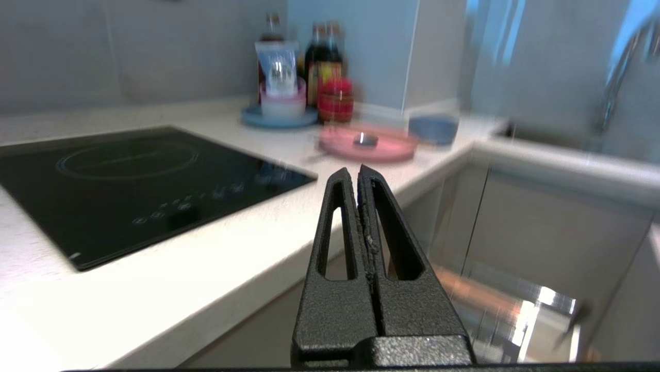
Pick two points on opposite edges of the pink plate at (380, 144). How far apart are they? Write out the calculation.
Real size ≈ 18.6 cm
Edges: (319, 139), (415, 148)
Apparent size = √((415 − 319)² + (148 − 139)²) = 96 px
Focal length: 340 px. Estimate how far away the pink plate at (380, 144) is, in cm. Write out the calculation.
Depth = focal length × real size / apparent size = 340 × 18.6 / 96 = 65.9 cm
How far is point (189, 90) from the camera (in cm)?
80.2
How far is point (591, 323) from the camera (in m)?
0.77
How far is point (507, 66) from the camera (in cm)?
126.5
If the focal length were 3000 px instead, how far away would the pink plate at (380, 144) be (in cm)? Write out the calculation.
Depth = focal length × real size / apparent size = 3000 × 18.6 / 96 = 581.3 cm
